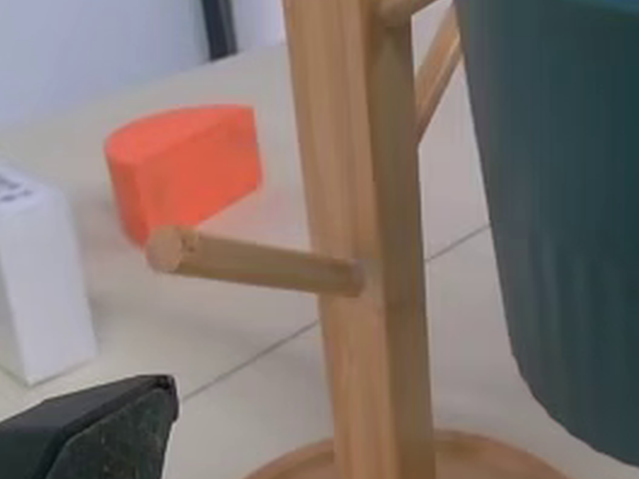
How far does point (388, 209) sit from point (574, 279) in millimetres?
74

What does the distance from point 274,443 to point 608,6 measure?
0.250 meters

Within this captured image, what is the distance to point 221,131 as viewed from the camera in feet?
1.728

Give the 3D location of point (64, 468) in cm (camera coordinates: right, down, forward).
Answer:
(-1.9, 1.8, 7.4)

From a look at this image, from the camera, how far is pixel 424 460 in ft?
0.820

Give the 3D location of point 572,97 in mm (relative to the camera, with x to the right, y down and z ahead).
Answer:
(33, -19, 126)

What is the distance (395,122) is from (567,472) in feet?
0.508

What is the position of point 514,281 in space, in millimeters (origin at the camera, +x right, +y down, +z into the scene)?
(34, 7, 166)

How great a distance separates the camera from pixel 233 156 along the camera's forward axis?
0.536 meters

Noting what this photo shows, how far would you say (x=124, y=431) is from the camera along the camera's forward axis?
87 mm

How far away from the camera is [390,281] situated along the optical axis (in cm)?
22.3

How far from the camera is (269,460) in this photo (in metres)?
0.311

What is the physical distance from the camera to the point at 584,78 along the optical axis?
123 millimetres

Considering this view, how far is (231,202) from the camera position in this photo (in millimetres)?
535

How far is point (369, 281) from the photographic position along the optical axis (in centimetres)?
22.2
